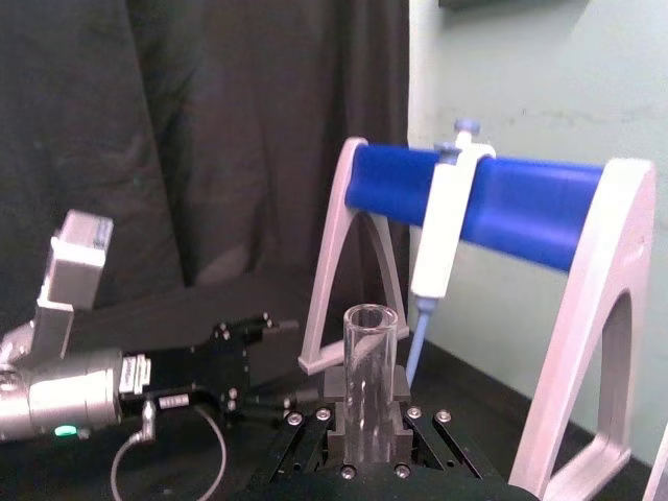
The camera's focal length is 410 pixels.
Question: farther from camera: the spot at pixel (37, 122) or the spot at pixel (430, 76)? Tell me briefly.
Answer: The spot at pixel (430, 76) sits farther back.

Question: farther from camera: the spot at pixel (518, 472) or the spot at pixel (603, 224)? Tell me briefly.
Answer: The spot at pixel (518, 472) sits farther back.

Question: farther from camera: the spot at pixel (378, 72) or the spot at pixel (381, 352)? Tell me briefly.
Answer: The spot at pixel (378, 72) sits farther back.

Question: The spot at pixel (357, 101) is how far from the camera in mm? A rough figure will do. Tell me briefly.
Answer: About 786 mm.

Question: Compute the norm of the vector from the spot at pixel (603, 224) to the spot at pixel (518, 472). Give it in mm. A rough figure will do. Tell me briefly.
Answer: approx 185 mm

